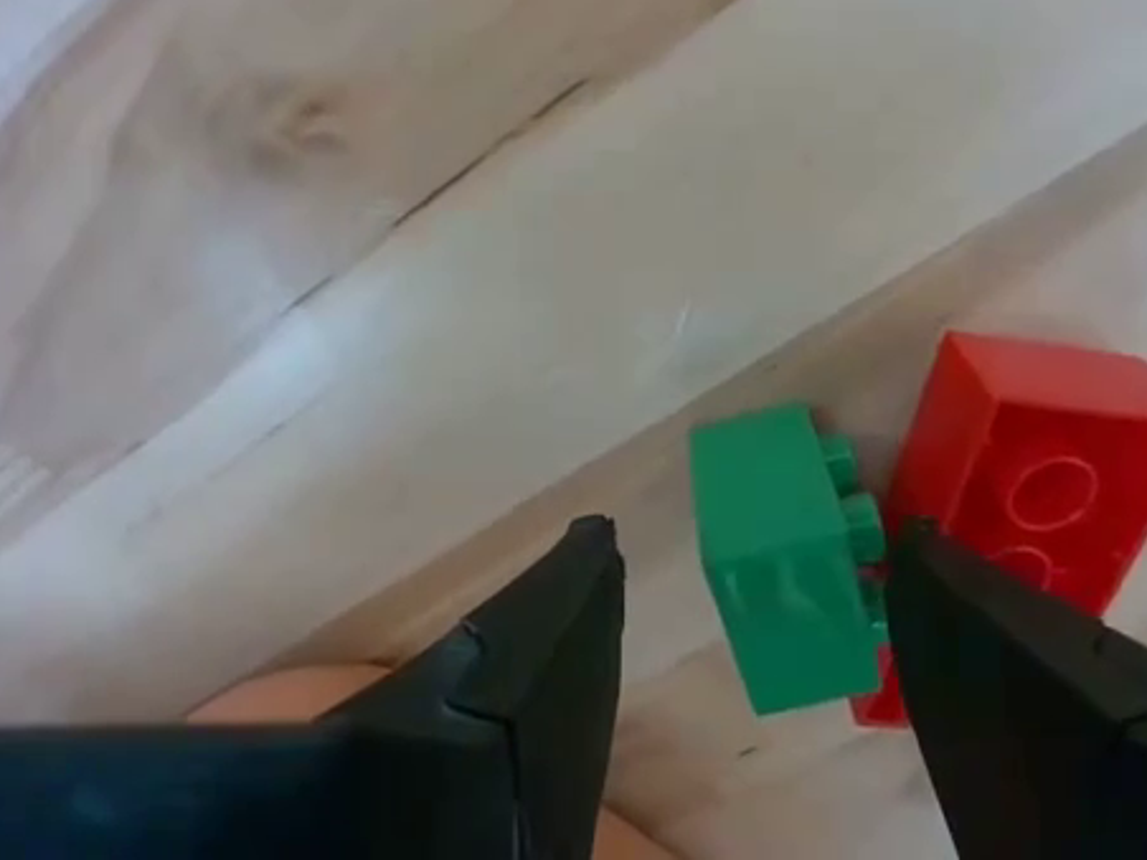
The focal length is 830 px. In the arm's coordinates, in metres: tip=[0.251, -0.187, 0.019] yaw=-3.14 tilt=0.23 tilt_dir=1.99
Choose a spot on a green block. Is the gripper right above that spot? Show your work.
Green block: at (790, 528)
Spot straight below the gripper: (758, 554)
Error right in the picture ≈ 0.003 m
Error up in the picture ≈ 0.006 m
Picture right, in the arm's axes = (cos(yaw), sin(yaw)) = (cos(-3.14), sin(-3.14)) = (-1.000, -0.002)
Picture up, in the arm's axes = (-sin(yaw), cos(yaw)) = (0.002, -1.000)
Move = error right × picture right + error up × picture up = 0.003 × (-1.000, -0.002) + 0.006 × (0.002, -1.000) = (-0.003, -0.006) m
Goal = tip + move = (0.251, -0.187) + (-0.003, -0.006) = (0.248, -0.193) m
Length of the move = √((-0.003)² + (-0.006)²) = 0.007 m
Lined up (within 0.02 m)? 0.007 < 0.02, so yes
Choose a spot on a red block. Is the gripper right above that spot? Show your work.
Red block: at (1056, 437)
Spot straight below the gripper: (758, 554)
Error right in the picture ≈ 0.040 m
Error up in the picture ≈ 0.014 m
Picture right, in the arm's axes = (cos(yaw), sin(yaw)) = (cos(-3.14), sin(-3.14)) = (-1.000, -0.002)
Picture up, in the arm's axes = (-sin(yaw), cos(yaw)) = (0.002, -1.000)
Move = error right × picture right + error up × picture up = 0.040 × (-1.000, -0.002) + 0.014 × (0.002, -1.000) = (-0.040, -0.014) m
Goal = tip + move = (0.251, -0.187) + (-0.040, -0.014) = (0.211, -0.201) m
Length of the move = √((-0.040)² + (-0.014)²) = 0.042 m
Lined up (within 0.02 m)? 0.042 ≥ 0.02, so no
